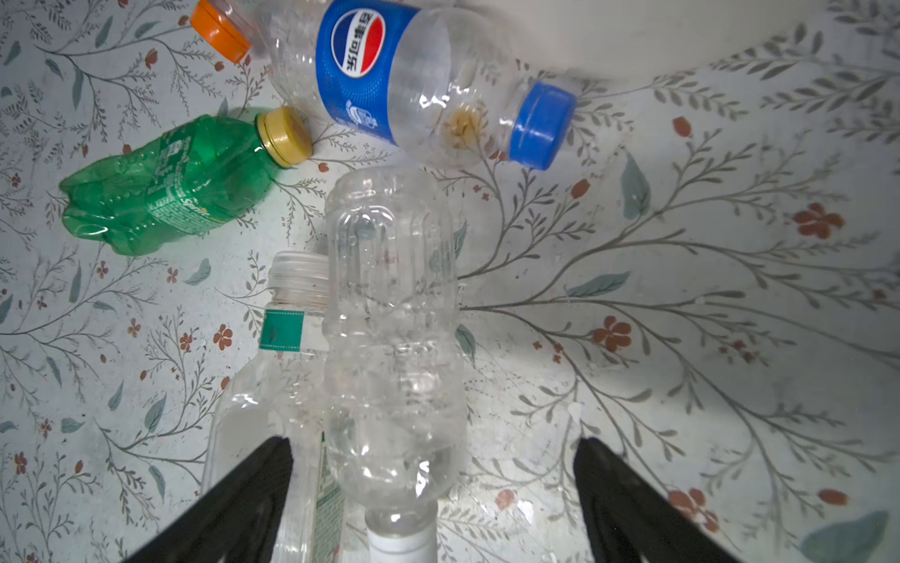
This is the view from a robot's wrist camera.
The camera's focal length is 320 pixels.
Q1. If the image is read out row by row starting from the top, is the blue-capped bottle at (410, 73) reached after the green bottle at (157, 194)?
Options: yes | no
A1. no

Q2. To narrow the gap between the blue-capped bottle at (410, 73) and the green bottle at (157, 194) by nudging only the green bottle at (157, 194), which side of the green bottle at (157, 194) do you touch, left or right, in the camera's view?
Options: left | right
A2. left

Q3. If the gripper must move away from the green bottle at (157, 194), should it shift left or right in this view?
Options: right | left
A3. right

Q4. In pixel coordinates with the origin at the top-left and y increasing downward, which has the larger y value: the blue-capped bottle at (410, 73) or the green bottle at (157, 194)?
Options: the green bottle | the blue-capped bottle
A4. the green bottle

